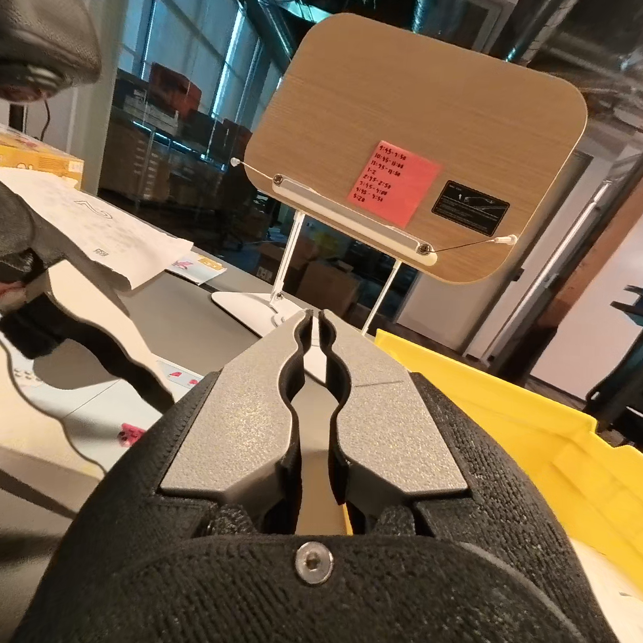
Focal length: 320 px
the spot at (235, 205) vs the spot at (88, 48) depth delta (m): 3.70
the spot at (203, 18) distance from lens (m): 4.20
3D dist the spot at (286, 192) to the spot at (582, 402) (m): 5.40
